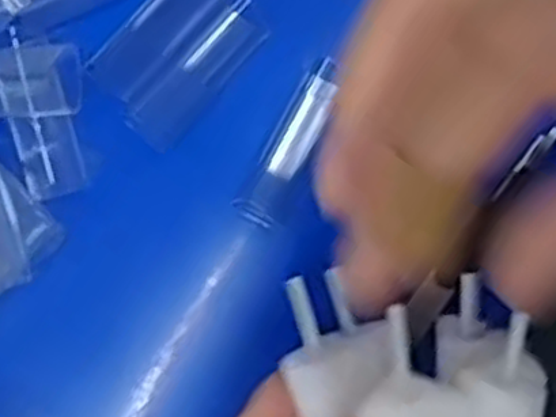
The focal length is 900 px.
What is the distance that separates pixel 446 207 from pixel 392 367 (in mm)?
36

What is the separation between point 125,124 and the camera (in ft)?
0.958

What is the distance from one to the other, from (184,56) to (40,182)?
6.4 centimetres

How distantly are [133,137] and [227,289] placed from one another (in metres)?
0.058

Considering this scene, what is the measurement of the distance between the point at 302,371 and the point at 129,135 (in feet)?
0.390

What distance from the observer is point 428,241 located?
0.567 feet

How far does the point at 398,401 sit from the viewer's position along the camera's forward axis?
184 millimetres

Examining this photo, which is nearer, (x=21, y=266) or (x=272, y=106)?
(x=21, y=266)

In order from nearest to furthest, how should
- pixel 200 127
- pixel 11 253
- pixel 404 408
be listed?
pixel 404 408 → pixel 11 253 → pixel 200 127

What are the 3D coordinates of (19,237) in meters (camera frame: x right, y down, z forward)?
(-0.078, 0.009, 0.269)

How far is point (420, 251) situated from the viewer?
0.572 feet

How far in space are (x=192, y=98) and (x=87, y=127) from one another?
0.120 feet

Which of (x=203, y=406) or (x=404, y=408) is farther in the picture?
(x=203, y=406)

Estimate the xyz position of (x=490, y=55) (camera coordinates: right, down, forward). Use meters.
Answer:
(0.037, -0.027, 0.164)

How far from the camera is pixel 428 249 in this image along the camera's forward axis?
0.174 meters

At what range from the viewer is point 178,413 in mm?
283

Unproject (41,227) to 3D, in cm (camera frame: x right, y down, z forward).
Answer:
(-7.3, 0.6, 27.3)

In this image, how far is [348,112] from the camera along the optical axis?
20.5cm

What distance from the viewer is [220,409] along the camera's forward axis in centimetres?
28.5

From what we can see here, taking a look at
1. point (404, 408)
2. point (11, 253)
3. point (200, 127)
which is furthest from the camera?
point (200, 127)

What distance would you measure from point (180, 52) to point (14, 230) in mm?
82

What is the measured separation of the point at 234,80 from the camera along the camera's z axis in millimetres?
305

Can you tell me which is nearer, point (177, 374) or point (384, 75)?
point (384, 75)
